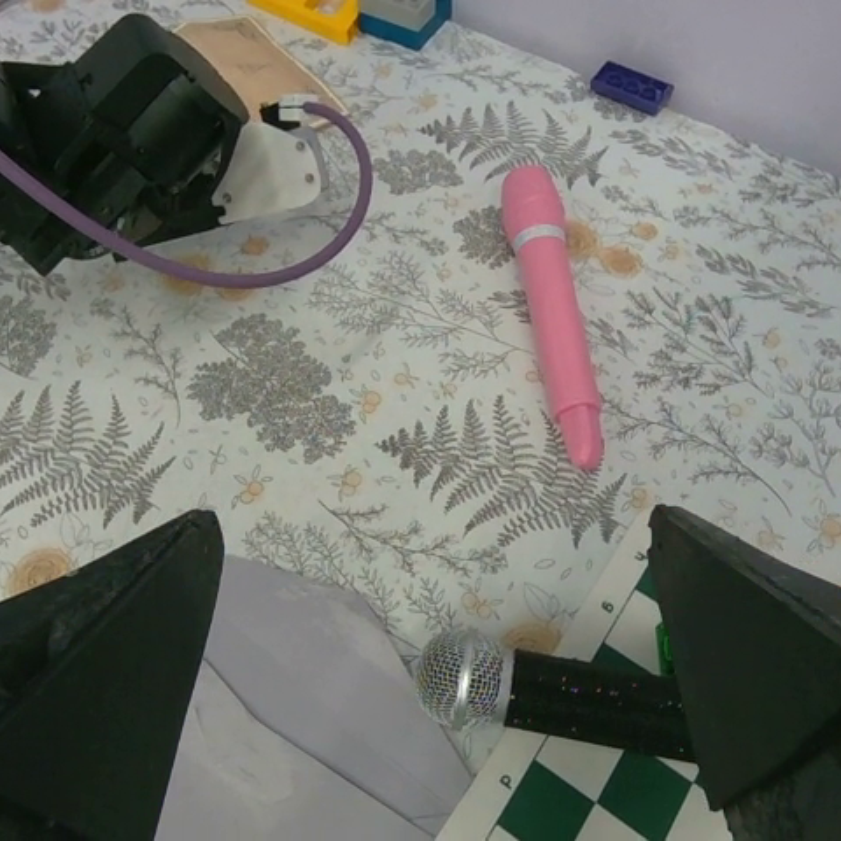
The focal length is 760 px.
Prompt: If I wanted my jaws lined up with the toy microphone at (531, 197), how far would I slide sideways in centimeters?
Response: right by 6.7 cm

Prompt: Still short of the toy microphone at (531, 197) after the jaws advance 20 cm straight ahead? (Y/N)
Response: Y

